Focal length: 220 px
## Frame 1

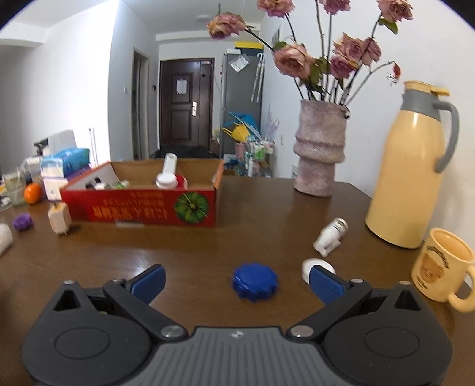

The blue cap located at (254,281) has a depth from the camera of 24.5 centimeters.
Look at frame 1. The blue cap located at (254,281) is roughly 5.4 centimeters across.
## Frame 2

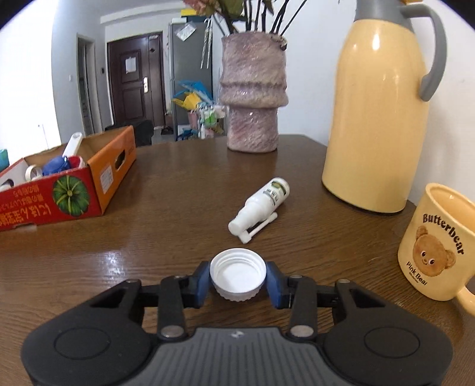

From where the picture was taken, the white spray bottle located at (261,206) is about 22.1 centimeters away.
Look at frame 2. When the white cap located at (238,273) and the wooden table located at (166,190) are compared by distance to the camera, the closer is the white cap.
